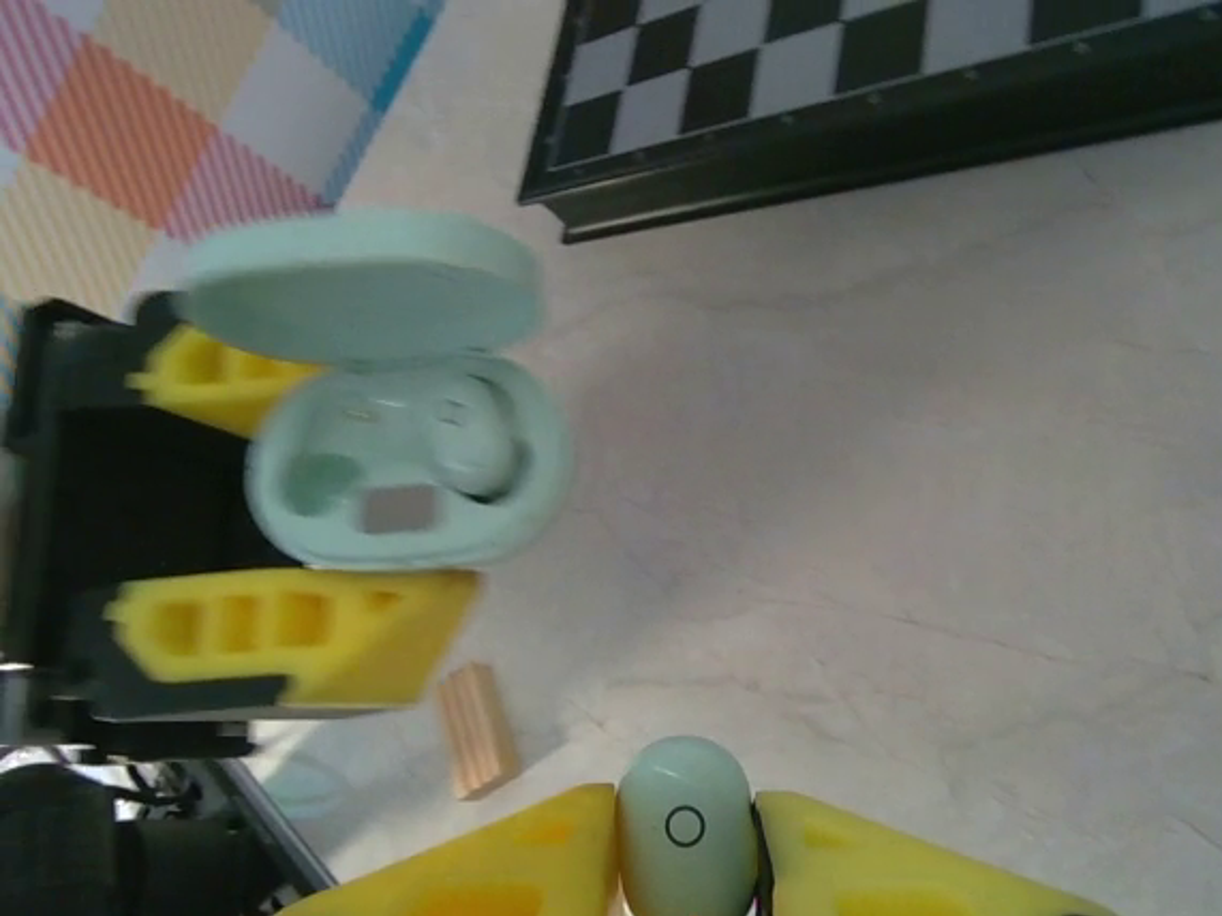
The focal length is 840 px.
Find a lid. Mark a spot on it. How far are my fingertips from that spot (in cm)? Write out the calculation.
Where the fingertips would meet: pixel (688, 833), depth ≈ 9.3 cm
Lid: pixel (354, 287), depth ≈ 13.1 cm
Ahead = object depth - fingertip depth = 13.1 - 9.3 = 3.8 cm
Right of the fingertips ≈ -5.2 cm
Down from the fingertips ≈ -7.1 cm
Total distance = √(ahead² + right² + down²) = √(3.8² + (-5.2)² + (-7.1)²) = 9.6 cm
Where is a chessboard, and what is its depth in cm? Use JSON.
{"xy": [658, 84], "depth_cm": 42.1}
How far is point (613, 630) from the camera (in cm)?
39.1
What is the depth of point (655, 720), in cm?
36.6
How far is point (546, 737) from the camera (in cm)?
39.4
